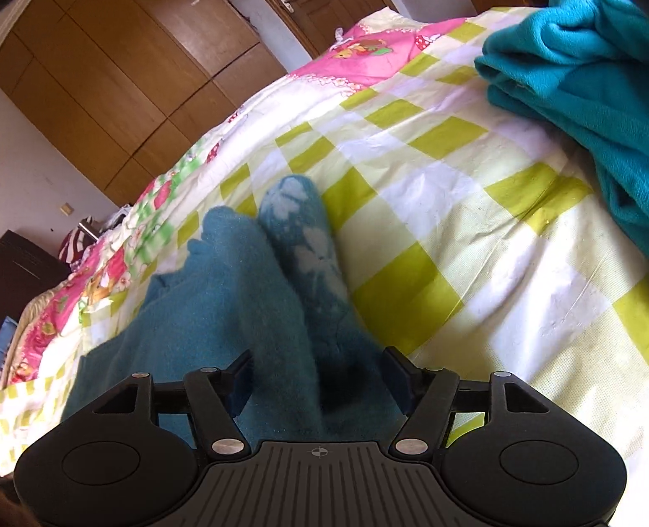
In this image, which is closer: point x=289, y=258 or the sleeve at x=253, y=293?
The nearer one is the sleeve at x=253, y=293.

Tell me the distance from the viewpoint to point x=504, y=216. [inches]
About 5.9 in.

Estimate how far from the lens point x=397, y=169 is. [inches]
Depth: 9.1 in.

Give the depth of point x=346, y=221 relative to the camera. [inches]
Looks like 8.9 in.

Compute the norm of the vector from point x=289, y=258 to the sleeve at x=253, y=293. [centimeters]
Roughly 4.9 cm in a straight line.

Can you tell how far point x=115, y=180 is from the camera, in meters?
Roughly 1.966 m from the viewpoint.

